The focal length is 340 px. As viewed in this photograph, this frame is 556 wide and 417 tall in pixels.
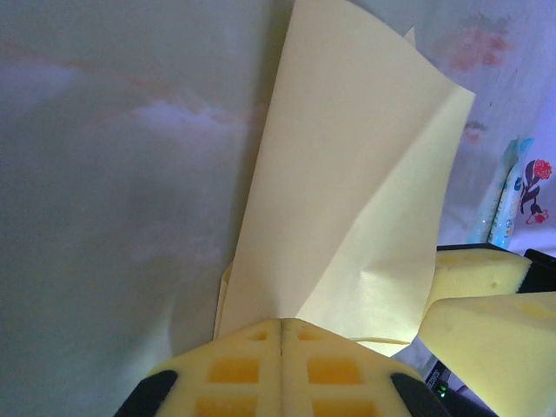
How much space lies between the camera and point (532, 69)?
1.033 feet

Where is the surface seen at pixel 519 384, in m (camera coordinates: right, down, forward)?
(0.067, 0.049, 0.094)

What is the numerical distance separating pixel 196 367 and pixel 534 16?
0.321 metres

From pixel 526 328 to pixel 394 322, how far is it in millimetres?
59

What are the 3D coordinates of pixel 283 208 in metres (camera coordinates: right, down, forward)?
(0.001, 0.000, 0.089)

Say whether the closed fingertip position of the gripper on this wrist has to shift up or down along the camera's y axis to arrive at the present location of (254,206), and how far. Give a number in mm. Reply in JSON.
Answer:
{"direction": "up", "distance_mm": 30}

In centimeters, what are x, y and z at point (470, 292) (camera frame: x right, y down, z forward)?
(8.0, 3.5, 14.1)

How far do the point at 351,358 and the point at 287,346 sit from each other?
0.014 m

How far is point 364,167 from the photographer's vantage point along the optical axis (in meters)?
0.117

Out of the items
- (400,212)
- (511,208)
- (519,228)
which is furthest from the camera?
(519,228)

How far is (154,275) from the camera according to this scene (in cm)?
6.1

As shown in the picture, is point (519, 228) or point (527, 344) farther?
point (519, 228)

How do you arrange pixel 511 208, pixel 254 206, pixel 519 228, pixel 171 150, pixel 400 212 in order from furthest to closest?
pixel 519 228
pixel 511 208
pixel 400 212
pixel 254 206
pixel 171 150

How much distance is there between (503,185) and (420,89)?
13.31 inches

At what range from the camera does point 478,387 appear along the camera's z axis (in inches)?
3.96

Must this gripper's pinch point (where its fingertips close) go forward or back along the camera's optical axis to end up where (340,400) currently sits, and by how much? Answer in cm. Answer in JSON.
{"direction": "back", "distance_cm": 3.7}

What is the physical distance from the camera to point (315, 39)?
75 mm

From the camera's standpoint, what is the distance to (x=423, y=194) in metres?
0.166

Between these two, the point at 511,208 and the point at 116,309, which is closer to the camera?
the point at 116,309

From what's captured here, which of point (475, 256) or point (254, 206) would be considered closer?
point (254, 206)

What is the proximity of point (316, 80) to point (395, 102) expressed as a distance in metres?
0.049

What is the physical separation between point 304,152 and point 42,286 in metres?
0.062

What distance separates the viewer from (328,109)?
9.0 centimetres

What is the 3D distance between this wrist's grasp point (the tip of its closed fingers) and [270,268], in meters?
0.015

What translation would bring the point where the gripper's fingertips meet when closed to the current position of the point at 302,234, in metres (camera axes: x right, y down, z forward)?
(0.006, -0.022, 0.005)

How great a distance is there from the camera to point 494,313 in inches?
3.99

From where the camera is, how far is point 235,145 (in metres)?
0.067
